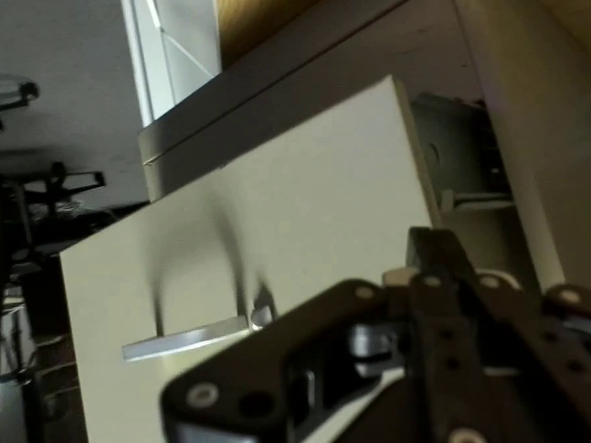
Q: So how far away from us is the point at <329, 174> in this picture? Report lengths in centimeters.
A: 24.1 centimeters or so.
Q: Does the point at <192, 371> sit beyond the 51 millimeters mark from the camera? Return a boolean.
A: True
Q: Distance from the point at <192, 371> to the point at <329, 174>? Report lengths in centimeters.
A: ~15.8 centimeters
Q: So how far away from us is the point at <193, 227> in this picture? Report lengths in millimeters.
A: About 322 millimeters.
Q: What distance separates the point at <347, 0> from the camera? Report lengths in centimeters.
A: Somewhere near 34.0 centimeters.
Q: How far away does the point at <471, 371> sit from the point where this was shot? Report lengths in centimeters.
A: It's about 8.5 centimeters away.
